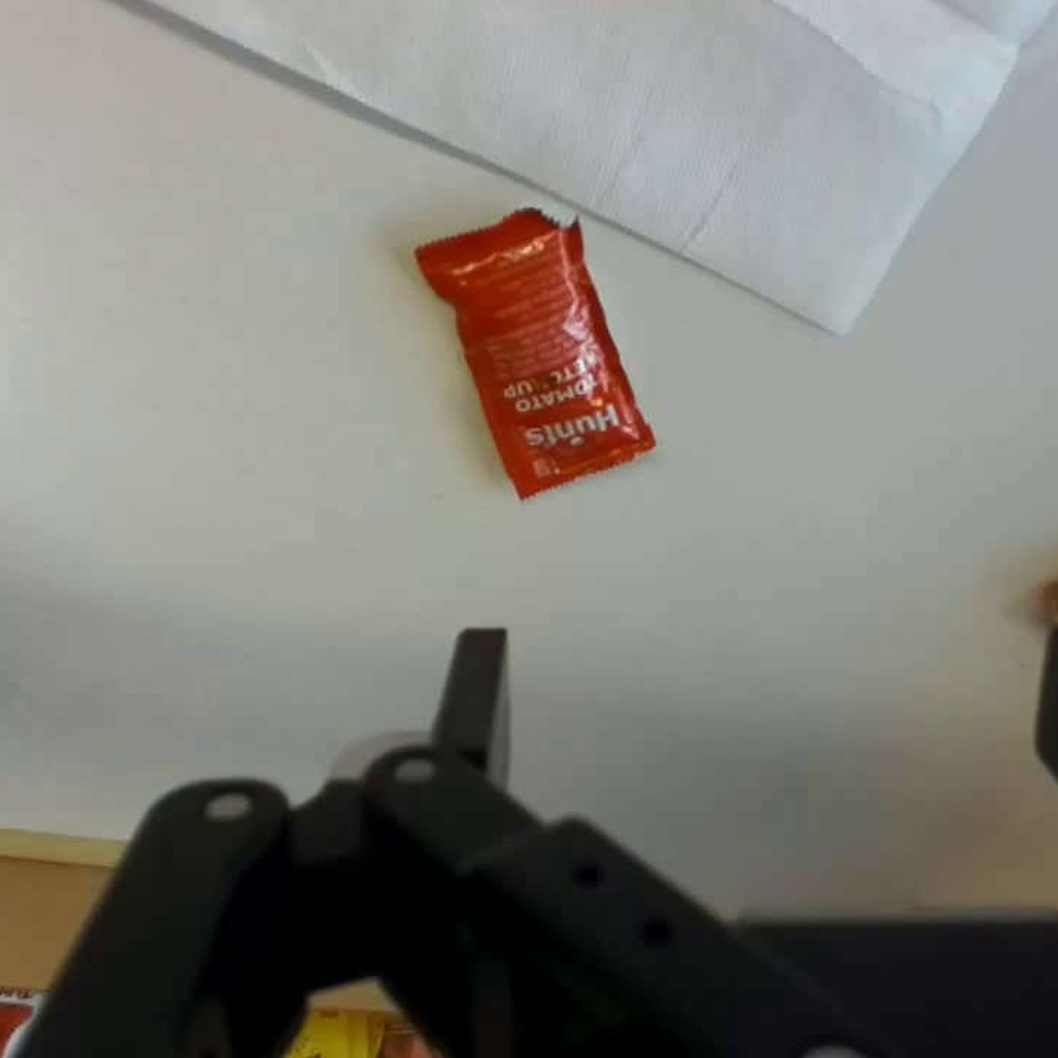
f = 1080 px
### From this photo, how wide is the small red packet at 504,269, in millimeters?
33 mm

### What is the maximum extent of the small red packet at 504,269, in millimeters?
64 mm

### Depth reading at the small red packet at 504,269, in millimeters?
240 mm

